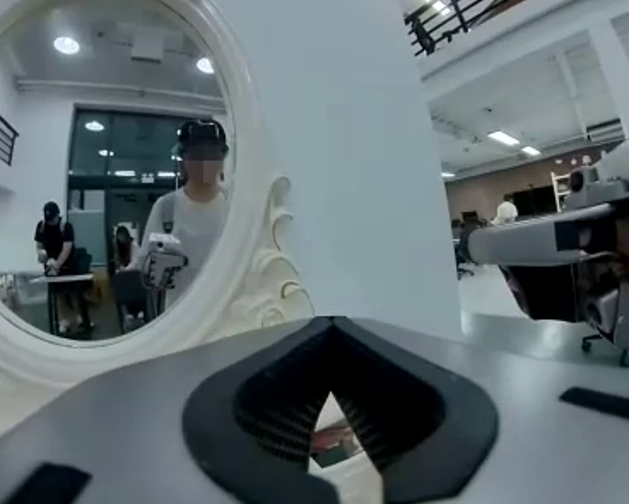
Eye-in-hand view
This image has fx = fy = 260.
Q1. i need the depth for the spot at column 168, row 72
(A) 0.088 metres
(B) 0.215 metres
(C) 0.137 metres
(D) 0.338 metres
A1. D

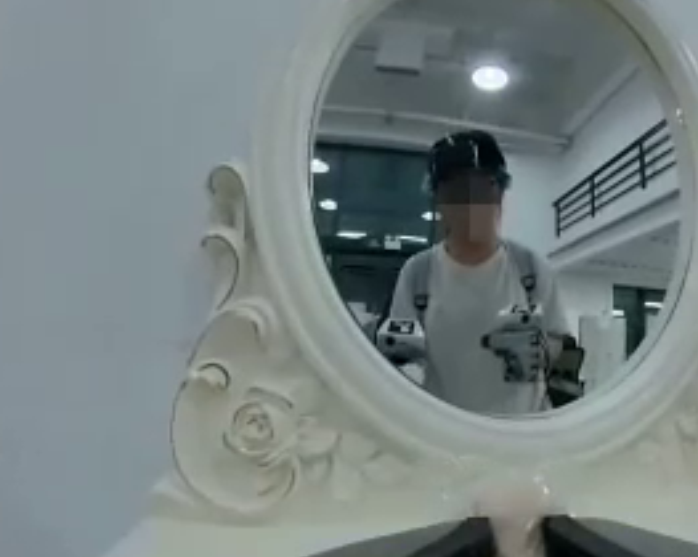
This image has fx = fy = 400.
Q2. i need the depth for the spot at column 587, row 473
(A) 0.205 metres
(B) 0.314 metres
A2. B

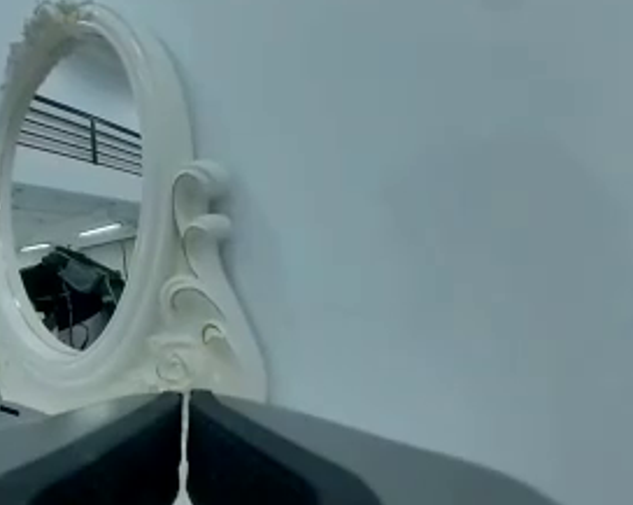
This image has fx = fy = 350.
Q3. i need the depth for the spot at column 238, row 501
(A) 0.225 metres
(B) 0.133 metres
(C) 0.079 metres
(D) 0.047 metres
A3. C

